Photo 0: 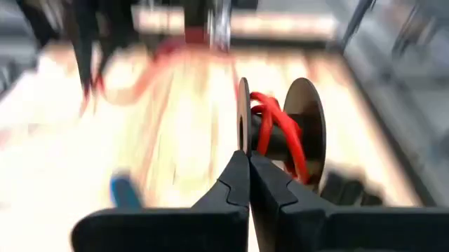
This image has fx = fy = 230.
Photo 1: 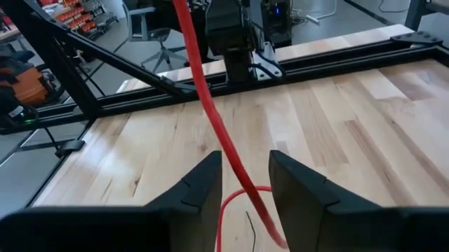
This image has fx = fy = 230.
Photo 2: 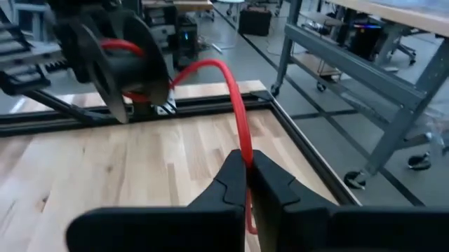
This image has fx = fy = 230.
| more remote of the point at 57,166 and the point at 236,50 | point at 236,50 |
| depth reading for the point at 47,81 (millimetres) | 216 |
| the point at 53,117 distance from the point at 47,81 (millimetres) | 455 |
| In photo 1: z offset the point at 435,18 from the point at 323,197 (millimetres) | 1835 |
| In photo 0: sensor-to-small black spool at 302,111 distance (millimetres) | 127 |
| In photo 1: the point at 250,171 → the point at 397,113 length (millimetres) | 241 |
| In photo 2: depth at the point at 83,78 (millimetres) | 213 |
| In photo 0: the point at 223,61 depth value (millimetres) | 537 |
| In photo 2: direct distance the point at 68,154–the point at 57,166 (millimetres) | 36 |
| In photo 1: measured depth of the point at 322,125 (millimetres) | 359 |
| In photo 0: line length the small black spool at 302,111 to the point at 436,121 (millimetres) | 2010 |
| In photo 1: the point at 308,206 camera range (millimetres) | 67 |
